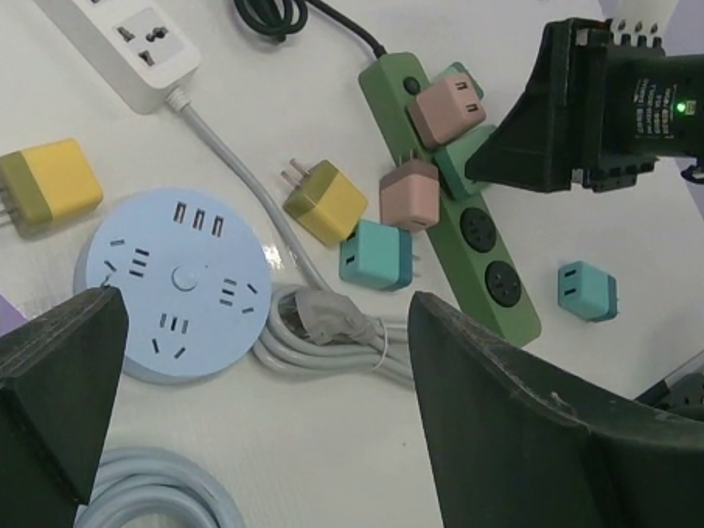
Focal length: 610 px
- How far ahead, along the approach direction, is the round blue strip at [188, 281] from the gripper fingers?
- Approx. 107 mm
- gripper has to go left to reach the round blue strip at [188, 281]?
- Yes
